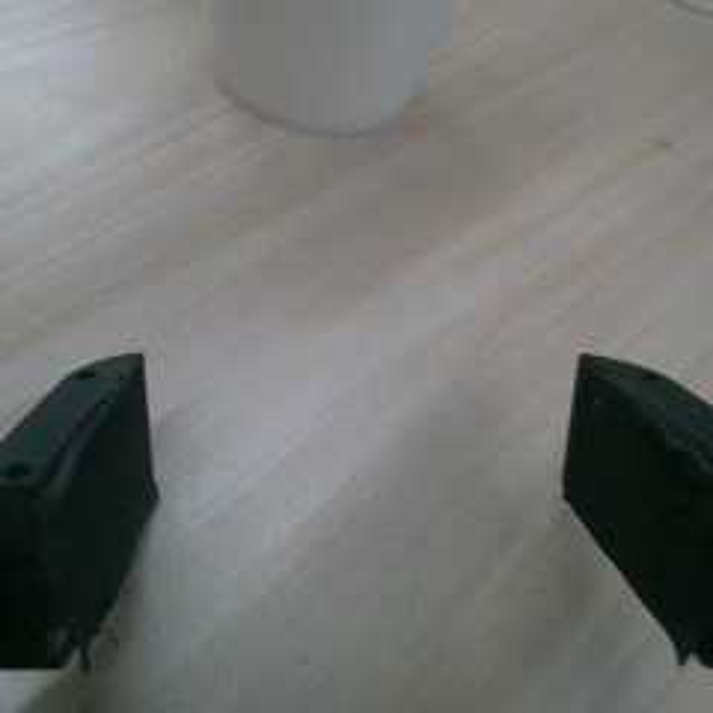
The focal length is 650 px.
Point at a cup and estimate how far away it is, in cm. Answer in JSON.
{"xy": [331, 57], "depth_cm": 15.0}
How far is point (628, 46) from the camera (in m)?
0.21
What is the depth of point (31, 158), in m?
0.15
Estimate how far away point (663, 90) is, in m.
0.20
